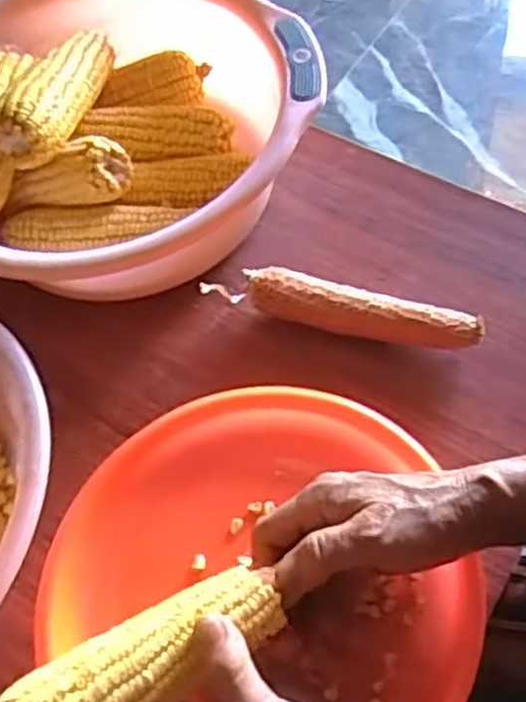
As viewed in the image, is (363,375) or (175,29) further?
(175,29)

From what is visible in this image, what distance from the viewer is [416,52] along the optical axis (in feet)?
4.90

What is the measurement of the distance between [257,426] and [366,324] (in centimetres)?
10.2

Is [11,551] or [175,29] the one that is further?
[175,29]

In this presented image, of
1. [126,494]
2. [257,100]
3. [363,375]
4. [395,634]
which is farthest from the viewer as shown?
[257,100]

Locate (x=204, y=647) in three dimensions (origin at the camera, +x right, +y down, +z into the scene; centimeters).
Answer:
(-2.5, 13.3, 36.4)

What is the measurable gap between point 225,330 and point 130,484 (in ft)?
0.44

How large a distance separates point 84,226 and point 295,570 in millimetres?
290

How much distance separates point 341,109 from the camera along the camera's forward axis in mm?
1394

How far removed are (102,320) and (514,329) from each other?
0.29 meters

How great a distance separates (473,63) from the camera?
1482 mm

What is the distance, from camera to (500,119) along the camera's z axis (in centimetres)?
135.6

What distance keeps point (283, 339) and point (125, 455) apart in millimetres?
134

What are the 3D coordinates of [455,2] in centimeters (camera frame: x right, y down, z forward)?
(43.1, -78.3, 164.6)

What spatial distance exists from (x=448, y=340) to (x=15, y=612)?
30.7 cm

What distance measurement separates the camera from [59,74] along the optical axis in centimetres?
54.5

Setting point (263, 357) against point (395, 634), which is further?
point (263, 357)

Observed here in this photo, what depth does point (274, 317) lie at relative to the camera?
0.55 meters

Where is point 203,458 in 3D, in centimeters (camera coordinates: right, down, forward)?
(-3.5, 6.5, 49.1)

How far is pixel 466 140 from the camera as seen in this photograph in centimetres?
134.7

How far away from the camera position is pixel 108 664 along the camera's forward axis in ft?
1.20

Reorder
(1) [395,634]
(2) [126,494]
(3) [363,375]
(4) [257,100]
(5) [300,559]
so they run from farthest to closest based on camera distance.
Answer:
(4) [257,100] → (3) [363,375] → (2) [126,494] → (1) [395,634] → (5) [300,559]

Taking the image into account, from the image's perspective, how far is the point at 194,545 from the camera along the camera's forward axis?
46.9cm
